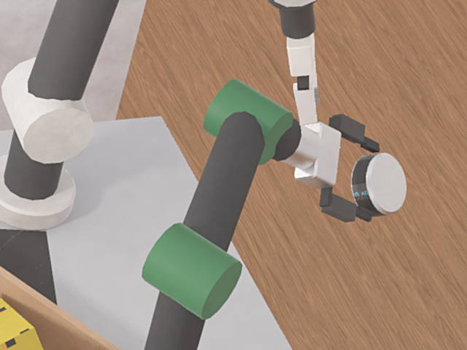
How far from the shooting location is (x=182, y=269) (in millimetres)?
2396

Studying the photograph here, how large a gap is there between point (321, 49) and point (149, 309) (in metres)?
2.166

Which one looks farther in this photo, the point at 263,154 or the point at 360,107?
the point at 360,107

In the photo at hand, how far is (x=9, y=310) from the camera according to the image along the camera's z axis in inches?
108.37

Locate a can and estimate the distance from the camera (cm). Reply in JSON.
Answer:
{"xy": [379, 184], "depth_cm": 287.2}

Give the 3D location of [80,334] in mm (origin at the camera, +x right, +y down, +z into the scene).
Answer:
(-201, 210, 2807)

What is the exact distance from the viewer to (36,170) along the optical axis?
2.995 metres

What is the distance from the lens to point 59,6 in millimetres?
2847

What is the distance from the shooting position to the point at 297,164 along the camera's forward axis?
9.088 ft

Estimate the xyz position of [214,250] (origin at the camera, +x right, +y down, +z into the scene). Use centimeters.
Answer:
(-2.1, 8.5, 241.0)

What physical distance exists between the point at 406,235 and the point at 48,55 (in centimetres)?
186.3

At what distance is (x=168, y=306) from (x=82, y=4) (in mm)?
549

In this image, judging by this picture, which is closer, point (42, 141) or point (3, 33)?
point (42, 141)

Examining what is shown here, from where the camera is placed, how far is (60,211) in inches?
119.50

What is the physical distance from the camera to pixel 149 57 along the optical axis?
4878 millimetres

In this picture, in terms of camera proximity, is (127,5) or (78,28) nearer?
(78,28)

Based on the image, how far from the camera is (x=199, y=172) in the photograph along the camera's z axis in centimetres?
461.2

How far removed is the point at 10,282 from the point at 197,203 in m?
0.435
